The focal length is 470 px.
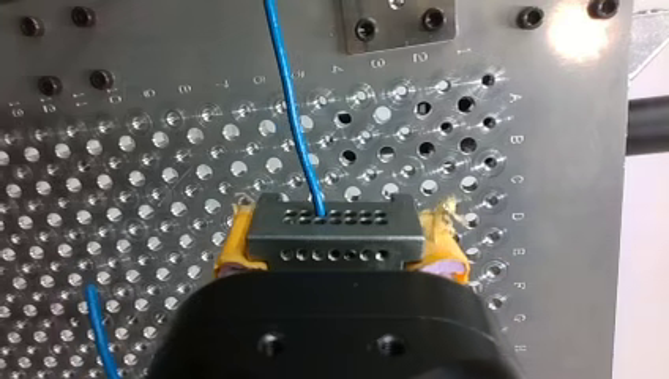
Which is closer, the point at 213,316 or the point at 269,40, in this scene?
the point at 213,316

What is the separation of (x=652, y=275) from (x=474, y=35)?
0.188 metres

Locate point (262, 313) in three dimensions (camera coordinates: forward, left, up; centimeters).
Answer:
(7.9, 1.2, -1.8)

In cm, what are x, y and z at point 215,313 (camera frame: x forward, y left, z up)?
(8.0, 2.0, -1.9)

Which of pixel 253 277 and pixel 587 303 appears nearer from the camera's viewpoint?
pixel 253 277

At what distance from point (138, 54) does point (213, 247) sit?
0.366ft

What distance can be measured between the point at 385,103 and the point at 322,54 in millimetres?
40

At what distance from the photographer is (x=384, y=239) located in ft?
0.358

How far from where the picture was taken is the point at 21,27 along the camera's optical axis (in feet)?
0.816

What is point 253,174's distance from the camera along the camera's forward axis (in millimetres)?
261

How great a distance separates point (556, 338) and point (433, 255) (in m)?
0.221

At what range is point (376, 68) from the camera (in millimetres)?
236

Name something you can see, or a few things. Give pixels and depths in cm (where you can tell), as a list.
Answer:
- blue cable [292,111]
- connector [332,236]: 11.0 cm

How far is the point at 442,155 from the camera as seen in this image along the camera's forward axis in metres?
0.256

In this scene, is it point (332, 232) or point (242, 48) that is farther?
point (242, 48)

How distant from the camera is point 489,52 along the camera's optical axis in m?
0.237

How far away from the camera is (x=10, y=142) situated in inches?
10.74

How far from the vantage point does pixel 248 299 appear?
0.271 feet
